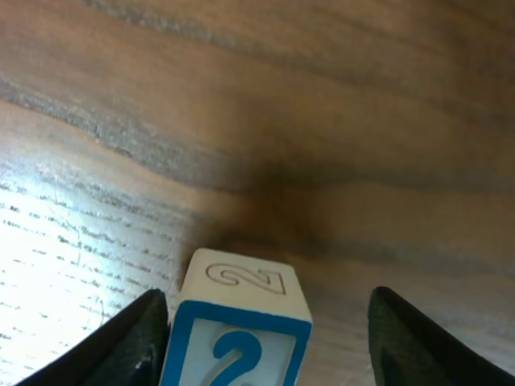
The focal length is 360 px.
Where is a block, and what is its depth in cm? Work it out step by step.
Location: (240, 331)
Endpoints: (175, 315), (307, 341)
Span in the image = √((307 - 175)² + (341 - 315)²) = 135 px
True span ≈ 2.9 cm
Depth = focal length · true span / span in the image = 360 · 2.9 / 135 = 7.7 cm
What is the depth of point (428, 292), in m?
0.111
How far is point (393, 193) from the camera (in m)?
0.105
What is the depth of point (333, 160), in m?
0.102
